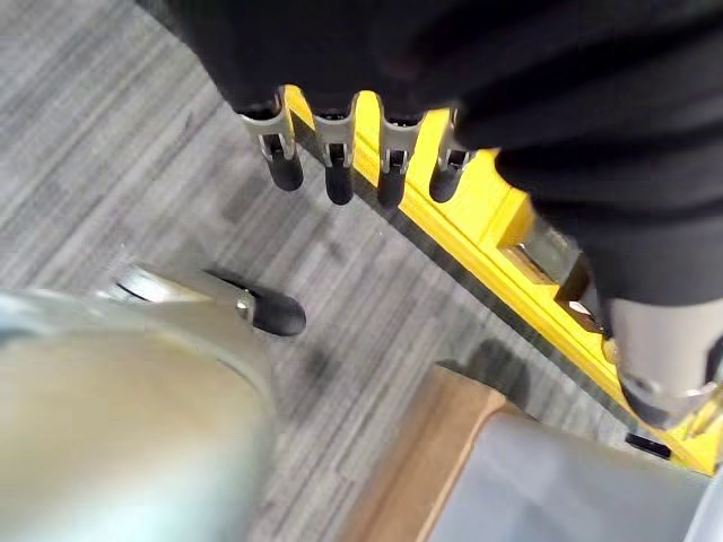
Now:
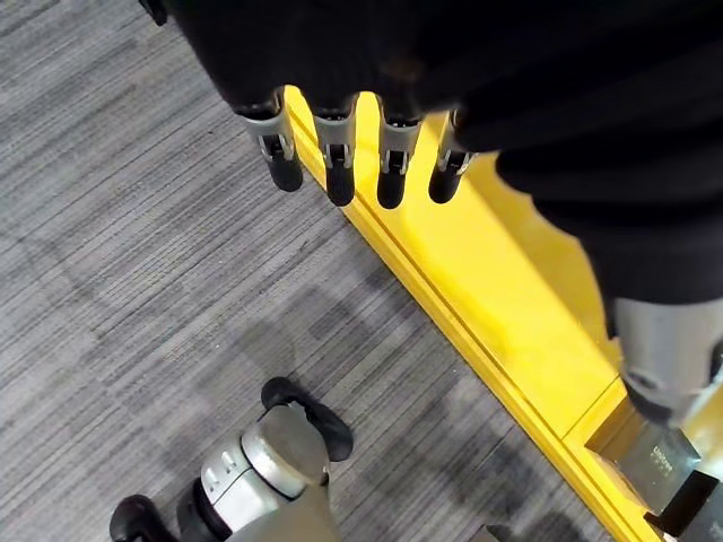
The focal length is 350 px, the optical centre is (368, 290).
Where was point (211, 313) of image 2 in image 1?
[105, 210]
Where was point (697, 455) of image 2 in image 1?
hidden
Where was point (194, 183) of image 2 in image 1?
[36, 66]
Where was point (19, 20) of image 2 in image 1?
out of view
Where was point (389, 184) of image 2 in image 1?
on the gripper
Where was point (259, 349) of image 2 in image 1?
[171, 239]
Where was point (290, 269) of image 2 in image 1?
[180, 149]
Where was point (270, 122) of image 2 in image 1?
on the gripper
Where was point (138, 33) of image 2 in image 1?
out of view
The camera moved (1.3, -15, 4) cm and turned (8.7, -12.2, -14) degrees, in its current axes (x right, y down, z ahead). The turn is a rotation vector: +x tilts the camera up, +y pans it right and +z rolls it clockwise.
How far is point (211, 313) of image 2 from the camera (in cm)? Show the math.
Match in image 1: (105, 210)
Lens distortion: small
Without the rotation = (105, 210) rotated by (-8.7, 12.2, 14) degrees = (229, 226)
Shift in y = 226 - 313 = -87 px
Pixels from centre = 226 - 290 = -64 px
Depth = (focal length * move down - pixels from centre * move ahead) / shift = (350 * (-15) - (-64) * 4) / (-87) = (-5250 - (-256)) / (-87) = -4994 / (-87) = 57.4 cm
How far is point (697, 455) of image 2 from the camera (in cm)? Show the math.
Match in image 1: hidden, so can't triangulate
Depth ~ 44.5 cm
